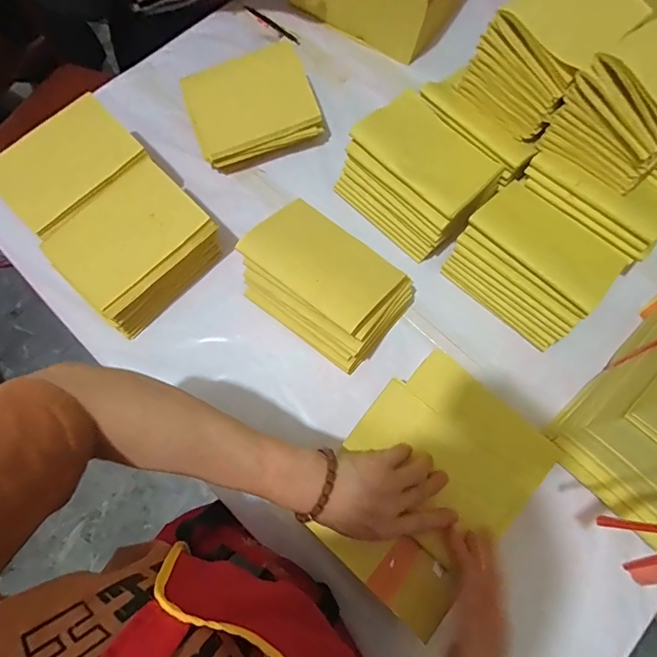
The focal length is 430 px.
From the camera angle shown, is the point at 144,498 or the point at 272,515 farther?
the point at 144,498

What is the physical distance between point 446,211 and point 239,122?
30.4cm

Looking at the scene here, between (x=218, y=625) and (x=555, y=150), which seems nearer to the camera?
(x=218, y=625)

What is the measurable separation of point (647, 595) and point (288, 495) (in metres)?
0.403

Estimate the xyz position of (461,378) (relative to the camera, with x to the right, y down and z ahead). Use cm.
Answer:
(14.3, 5.4, 46.5)

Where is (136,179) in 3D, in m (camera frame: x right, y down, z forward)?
(-0.228, -0.177, 0.517)

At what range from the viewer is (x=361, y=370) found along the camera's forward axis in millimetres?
545

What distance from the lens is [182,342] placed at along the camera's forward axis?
566mm

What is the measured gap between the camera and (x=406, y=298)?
525mm

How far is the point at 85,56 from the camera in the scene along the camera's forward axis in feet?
4.480

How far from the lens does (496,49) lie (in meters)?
0.499

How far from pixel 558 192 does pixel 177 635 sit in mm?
571

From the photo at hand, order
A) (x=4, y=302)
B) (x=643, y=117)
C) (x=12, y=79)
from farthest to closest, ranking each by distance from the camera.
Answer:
(x=4, y=302)
(x=12, y=79)
(x=643, y=117)

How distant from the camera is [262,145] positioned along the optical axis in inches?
23.59

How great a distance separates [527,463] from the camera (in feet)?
1.400

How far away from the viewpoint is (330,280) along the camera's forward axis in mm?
468

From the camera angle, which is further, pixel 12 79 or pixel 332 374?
pixel 12 79

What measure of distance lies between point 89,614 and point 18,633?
1.15 inches

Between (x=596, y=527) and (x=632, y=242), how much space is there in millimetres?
321

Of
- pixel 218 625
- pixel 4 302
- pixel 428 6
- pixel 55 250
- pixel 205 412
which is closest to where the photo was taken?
pixel 218 625

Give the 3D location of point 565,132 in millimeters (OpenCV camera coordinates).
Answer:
(274, -227, 502)

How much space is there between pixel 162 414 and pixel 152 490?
3.865ft

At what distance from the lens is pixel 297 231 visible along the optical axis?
19.44 inches
